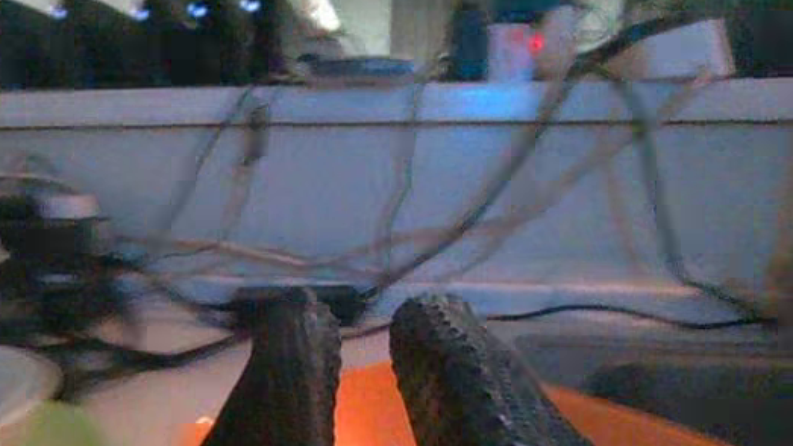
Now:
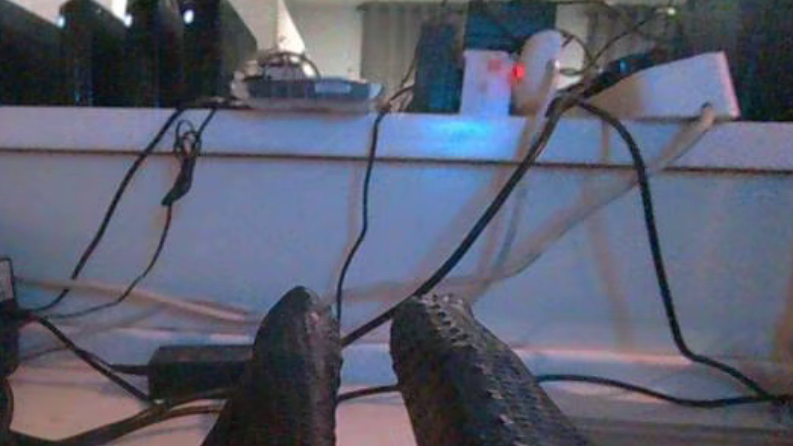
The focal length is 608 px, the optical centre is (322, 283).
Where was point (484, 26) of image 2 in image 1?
[509, 3]
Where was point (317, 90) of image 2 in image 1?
[365, 68]
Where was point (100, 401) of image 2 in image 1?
[197, 328]
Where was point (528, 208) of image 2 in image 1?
[548, 161]
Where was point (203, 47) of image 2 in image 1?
[262, 31]
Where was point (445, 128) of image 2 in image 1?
[475, 94]
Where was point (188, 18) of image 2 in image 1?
[247, 7]
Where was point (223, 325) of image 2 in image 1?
[290, 269]
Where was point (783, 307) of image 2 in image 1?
[774, 240]
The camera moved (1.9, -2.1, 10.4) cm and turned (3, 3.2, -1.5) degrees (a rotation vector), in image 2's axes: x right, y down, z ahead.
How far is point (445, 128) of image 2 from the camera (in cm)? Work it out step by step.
Match in image 1: (475, 94)
Lens distortion: small
Corrected for the turn = (475, 94) rotated by (-3, -3.2, 1.5) degrees = (442, 134)
Disparity in y = 134 - 128 = 6 px, too small to triangulate
Depth by eye: about 49.7 cm
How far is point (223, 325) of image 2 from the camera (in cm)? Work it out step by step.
Match in image 1: (290, 269)
Lens distortion: small
Corrected for the turn = (290, 269) rotated by (-3, -3.2, 1.5) degrees = (256, 300)
Disparity in x = 256 - 223 = 33 px
Pixels from centre = 256 - 322 = -66 px
Depth = (focal length * move right - pixels from centre * move ahead) / disparity = (608 * 1.9 - (-66) * 10.4) / 33 = (1155.2 - (-686.4)) / 33 = 1841.6 / 33 = 55.8 cm
